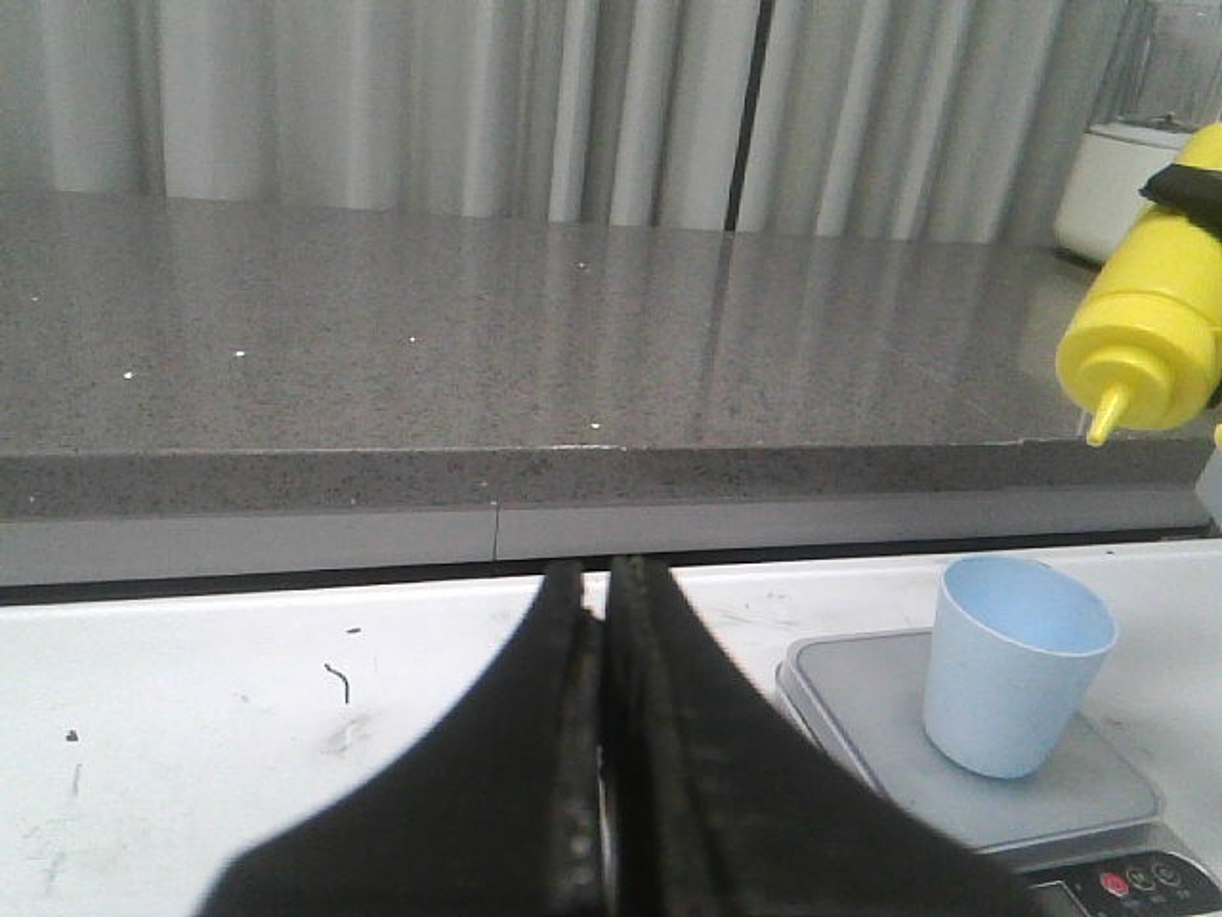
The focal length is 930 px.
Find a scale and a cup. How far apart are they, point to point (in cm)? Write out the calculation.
Scale: at (1075, 826), depth: about 41.8 cm
Cup: at (1020, 644), depth: about 39.8 cm
Difference across the image: about 9.1 cm
Depth difference = 41.8 - 39.8 = 2.0 cm
Straight-line distance = sqrt(difference across the image^2 + depth difference^2) = sqrt(9.1^2 + 2.0^2) = 9.3 cm
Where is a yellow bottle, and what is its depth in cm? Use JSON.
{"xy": [1138, 354], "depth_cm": 38.5}
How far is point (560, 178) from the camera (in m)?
1.177
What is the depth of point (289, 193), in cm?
114.5
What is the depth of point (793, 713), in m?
0.502
